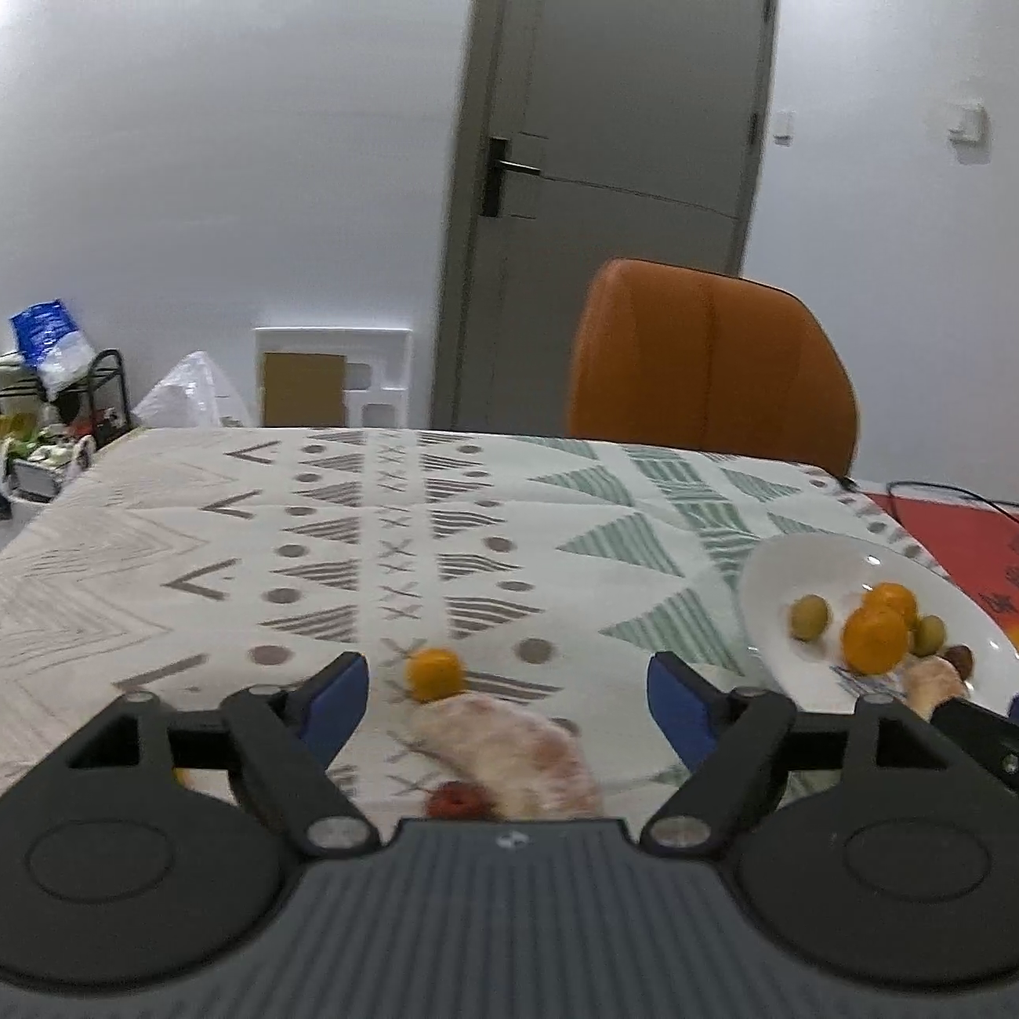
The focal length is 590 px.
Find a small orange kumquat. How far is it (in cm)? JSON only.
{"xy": [436, 672], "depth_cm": 24.0}
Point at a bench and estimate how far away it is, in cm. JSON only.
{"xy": [203, 549], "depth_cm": 31.7}
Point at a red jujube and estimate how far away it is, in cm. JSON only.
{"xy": [455, 802], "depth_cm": 18.8}
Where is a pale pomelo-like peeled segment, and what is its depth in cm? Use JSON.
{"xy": [516, 745], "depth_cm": 21.7}
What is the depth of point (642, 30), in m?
1.18
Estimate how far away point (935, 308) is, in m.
0.87
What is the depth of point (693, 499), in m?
0.44
